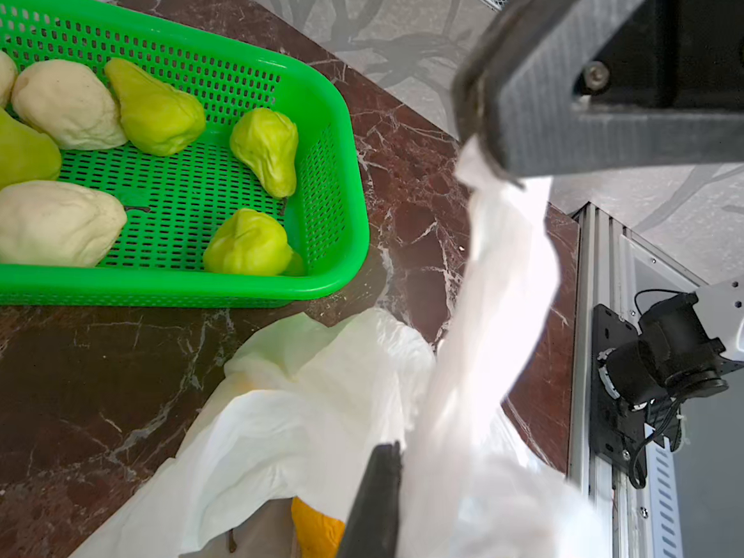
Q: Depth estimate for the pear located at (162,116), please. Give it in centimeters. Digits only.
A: 38.8
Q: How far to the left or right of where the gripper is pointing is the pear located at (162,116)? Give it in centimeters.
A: left by 21.9
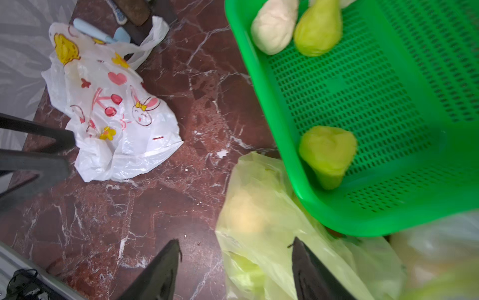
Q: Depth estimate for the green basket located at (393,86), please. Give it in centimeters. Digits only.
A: 26.8
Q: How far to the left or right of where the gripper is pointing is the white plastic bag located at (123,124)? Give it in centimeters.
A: left by 22.7
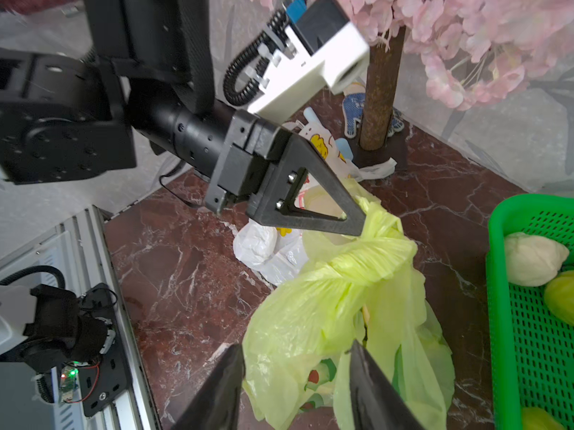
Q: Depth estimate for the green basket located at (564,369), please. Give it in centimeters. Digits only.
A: 31.6
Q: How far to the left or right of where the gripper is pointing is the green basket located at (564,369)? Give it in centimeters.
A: right by 35.2
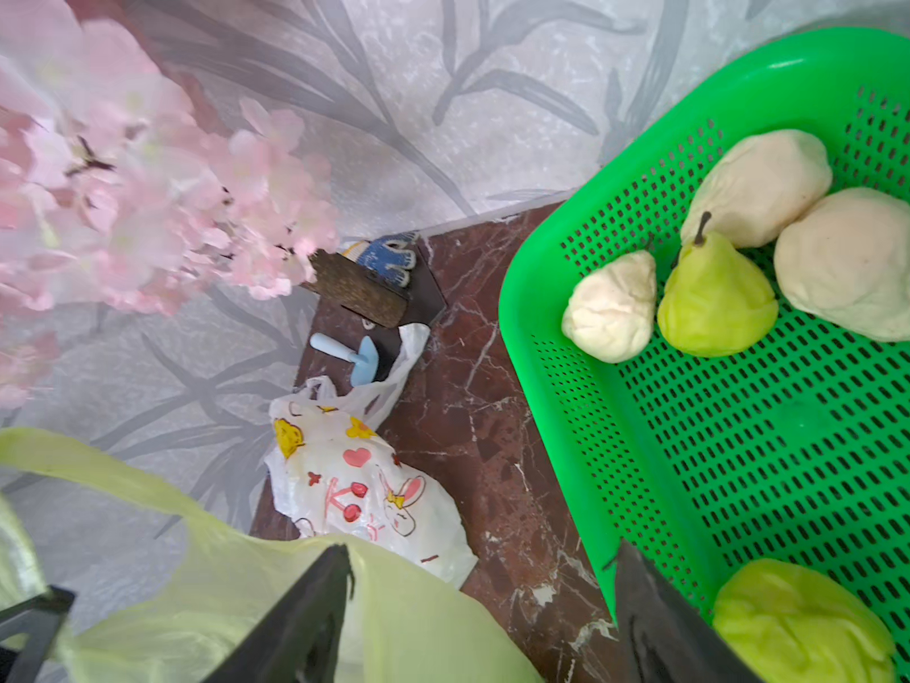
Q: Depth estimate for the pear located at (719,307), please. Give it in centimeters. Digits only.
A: 24.7
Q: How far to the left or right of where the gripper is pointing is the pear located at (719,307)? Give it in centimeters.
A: right by 15.4
